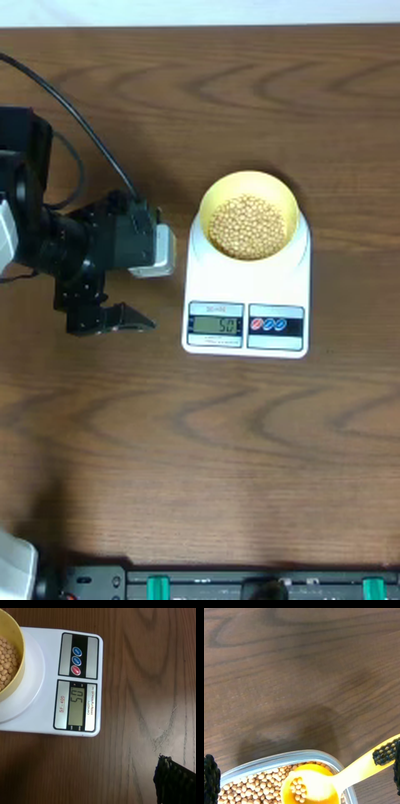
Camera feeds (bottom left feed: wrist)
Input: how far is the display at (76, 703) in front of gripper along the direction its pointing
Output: Still 145 millimeters.
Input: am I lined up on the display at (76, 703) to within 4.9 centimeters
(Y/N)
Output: Y.
